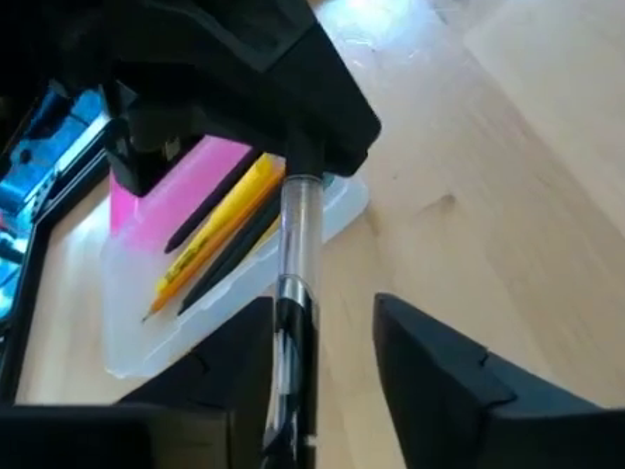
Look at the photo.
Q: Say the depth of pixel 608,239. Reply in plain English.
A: Its depth is about 7.0 inches.
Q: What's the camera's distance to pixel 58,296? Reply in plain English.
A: Approximately 19.0 inches.
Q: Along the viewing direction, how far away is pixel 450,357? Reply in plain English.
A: Close to 3.0 inches.
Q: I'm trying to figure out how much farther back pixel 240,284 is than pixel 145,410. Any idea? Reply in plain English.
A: By about 9.0 inches.
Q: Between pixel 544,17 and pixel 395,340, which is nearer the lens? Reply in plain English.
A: pixel 395,340
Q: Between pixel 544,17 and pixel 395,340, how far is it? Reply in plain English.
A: My estimate is 8.8 inches.
